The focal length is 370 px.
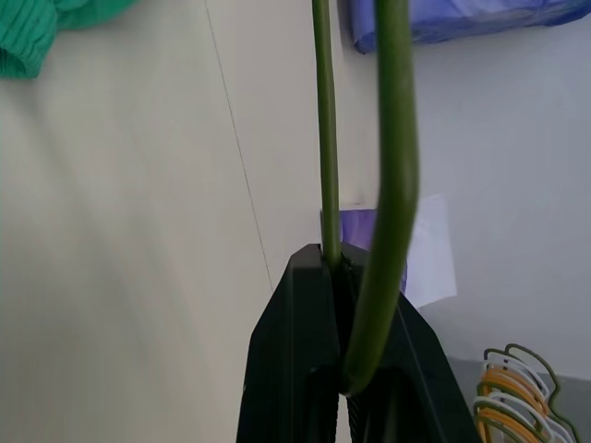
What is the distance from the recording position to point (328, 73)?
0.238ft

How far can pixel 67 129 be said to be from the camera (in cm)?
15.9

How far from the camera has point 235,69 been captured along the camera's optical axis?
26.1 centimetres

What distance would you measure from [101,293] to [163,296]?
0.037 metres

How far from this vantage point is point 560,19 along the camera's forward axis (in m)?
0.425

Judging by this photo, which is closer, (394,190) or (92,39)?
(394,190)

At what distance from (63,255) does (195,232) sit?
0.080 metres

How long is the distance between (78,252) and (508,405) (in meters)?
0.433

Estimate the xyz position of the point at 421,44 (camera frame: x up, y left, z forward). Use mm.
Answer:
(246, -181, 502)

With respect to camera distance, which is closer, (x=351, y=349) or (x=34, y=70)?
(x=351, y=349)

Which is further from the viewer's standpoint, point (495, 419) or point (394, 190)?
point (495, 419)

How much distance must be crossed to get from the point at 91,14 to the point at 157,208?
95 mm

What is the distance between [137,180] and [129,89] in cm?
4.7

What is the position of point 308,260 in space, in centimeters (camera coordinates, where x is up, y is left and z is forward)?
(-0.8, -0.4, 7.7)

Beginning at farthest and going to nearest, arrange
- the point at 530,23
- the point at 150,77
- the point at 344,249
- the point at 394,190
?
the point at 530,23 → the point at 150,77 → the point at 344,249 → the point at 394,190

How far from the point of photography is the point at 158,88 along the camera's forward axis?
7.92 inches

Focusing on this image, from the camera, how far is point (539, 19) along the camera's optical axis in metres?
0.423

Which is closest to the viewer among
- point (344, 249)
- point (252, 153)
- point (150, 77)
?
point (344, 249)

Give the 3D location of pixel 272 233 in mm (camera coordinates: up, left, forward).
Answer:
(-10, 15, 303)

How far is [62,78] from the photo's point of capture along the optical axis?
6.19 inches

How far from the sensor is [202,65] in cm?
23.2

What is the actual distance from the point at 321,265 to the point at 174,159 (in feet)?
0.531

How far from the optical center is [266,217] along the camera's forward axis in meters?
0.295
